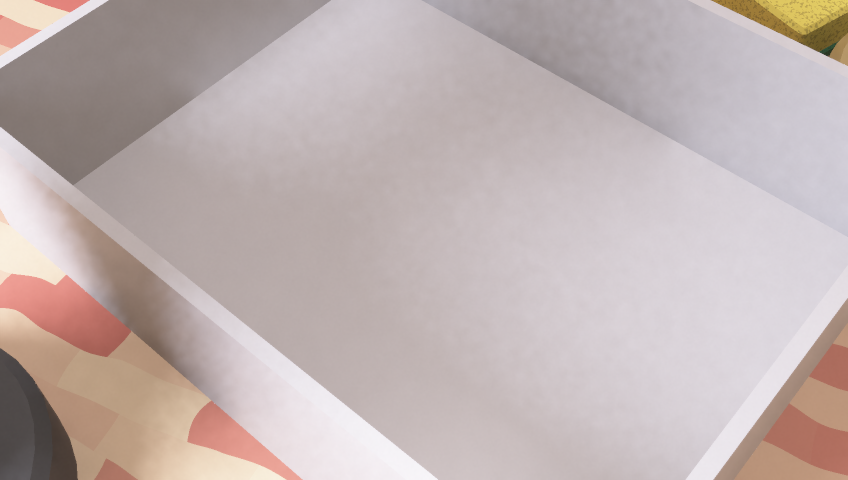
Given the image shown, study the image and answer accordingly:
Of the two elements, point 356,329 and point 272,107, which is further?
point 272,107

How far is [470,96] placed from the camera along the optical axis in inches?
17.06

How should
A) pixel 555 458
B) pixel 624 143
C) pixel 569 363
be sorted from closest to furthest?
pixel 555 458, pixel 569 363, pixel 624 143

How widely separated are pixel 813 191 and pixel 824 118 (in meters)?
0.036

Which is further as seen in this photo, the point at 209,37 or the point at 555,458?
the point at 209,37

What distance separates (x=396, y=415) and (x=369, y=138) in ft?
0.423

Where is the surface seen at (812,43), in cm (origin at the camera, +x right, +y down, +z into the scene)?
(16.6, -8.4, 43.0)

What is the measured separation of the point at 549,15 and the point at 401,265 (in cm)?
12.6

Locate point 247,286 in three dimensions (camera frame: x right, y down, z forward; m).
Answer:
(-0.066, 0.017, 0.375)

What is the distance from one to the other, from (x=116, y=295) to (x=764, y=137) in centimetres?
24.5

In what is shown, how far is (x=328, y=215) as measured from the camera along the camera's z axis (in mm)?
395

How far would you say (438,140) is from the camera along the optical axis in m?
0.418

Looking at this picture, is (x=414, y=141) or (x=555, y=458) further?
(x=414, y=141)

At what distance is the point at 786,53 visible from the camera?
1.149 feet

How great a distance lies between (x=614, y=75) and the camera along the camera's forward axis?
0.416 meters

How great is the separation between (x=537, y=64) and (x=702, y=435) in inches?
7.27

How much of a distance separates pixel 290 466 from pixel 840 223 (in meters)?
0.224

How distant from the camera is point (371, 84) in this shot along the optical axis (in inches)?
17.28

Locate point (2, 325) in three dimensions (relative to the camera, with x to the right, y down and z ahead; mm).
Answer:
(-155, 31, 370)

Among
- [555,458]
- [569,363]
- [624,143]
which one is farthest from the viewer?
[624,143]

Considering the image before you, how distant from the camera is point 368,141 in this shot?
0.418 m

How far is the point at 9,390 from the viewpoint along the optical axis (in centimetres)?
31.4

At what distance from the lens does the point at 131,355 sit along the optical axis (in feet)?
1.185
